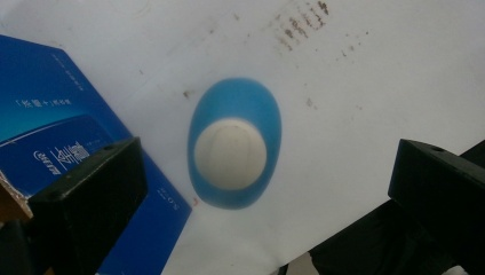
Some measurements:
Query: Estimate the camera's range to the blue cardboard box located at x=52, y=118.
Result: 20.6 cm
